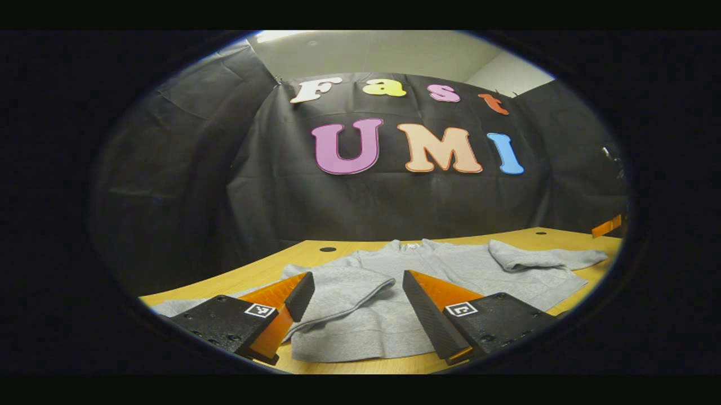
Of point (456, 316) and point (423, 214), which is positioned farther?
point (423, 214)

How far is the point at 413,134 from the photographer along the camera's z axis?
0.676 metres

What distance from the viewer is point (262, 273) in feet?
1.009

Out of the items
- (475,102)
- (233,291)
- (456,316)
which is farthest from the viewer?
(475,102)

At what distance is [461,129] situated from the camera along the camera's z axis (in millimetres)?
653

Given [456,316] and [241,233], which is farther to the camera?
[241,233]

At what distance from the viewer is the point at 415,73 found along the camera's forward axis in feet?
2.369

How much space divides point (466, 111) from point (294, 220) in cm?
99.2

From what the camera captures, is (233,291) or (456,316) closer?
(456,316)

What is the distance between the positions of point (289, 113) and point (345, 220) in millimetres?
626

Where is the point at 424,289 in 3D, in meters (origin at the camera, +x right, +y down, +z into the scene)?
(0.042, 0.062, 0.099)

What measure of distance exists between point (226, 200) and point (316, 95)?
0.721m

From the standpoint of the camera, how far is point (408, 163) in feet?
2.219

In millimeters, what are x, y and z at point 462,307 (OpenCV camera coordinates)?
(50, 57, 64)

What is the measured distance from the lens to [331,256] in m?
0.492

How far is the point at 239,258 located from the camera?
2.284 feet

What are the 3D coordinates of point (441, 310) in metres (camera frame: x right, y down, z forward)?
(0.043, 0.063, 0.072)

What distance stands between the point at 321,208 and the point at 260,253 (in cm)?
37.7

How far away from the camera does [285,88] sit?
28.14 inches

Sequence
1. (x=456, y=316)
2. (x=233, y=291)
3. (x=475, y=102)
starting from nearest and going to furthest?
1. (x=456, y=316)
2. (x=233, y=291)
3. (x=475, y=102)

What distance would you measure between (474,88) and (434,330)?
1.153 m

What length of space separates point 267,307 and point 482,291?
0.896ft

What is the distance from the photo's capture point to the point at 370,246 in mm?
620
